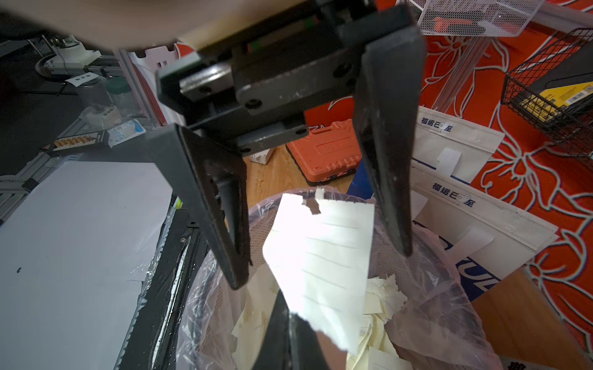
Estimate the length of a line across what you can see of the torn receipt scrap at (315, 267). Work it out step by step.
True size ≈ 4.5 cm
Edges: (267, 263), (367, 273)
Size in the image = √((367 - 267)² + (273 - 263)²) = 100 px
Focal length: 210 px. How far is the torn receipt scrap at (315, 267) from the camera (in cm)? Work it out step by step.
Distance = focal length · true size / size in the image = 210 · 4.5 / 100 = 9.4 cm
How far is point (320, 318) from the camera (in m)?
0.072
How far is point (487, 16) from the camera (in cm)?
46.7
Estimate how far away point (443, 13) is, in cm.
45.4
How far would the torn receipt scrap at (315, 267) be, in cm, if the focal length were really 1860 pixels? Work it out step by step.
Distance = focal length · true size / size in the image = 1860 · 4.5 / 100 = 83.7 cm
